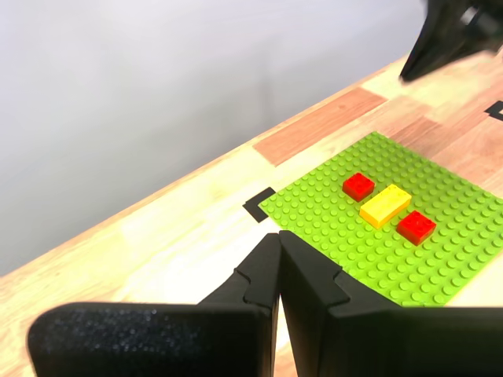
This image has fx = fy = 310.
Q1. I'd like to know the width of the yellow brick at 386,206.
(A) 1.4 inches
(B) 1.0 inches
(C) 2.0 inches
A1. (A)

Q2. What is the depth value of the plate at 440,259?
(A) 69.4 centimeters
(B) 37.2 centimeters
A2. (B)

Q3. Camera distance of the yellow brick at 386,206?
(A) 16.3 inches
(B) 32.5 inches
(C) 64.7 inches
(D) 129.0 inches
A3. (A)

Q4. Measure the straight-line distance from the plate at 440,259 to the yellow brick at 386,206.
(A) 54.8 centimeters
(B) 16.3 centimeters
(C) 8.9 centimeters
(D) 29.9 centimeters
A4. (C)

